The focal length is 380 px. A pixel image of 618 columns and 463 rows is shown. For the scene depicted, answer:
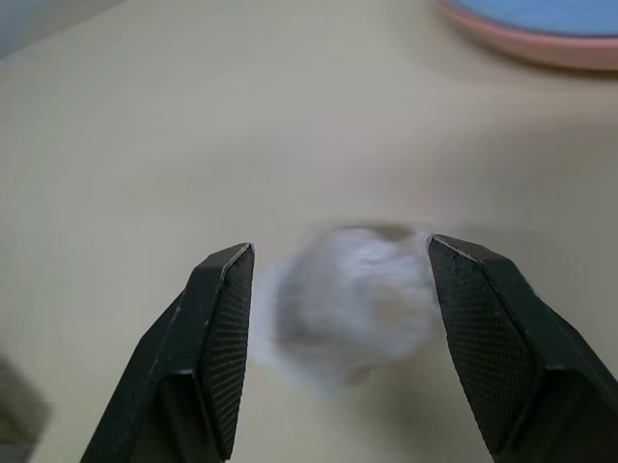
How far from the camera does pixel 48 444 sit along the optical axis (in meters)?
0.167

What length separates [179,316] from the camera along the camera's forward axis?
0.067 m

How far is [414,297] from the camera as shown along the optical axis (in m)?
0.105

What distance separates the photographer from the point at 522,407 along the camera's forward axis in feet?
0.199

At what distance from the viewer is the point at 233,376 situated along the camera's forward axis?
75 mm

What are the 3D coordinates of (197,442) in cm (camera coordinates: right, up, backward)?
(-1.8, -3.6, -6.4)

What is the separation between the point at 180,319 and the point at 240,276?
23 millimetres

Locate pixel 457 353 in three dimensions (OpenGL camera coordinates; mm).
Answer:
(35, -28, -85)

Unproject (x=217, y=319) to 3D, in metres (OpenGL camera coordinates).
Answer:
(-0.015, -0.016, -0.068)

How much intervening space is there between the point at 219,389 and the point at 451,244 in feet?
0.197

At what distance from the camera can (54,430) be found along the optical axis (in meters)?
0.169

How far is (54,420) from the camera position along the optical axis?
17.2 cm

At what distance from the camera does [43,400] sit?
181 millimetres

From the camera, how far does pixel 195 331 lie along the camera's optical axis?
0.210 ft

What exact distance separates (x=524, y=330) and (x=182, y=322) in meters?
0.057

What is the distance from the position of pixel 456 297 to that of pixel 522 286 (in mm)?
18
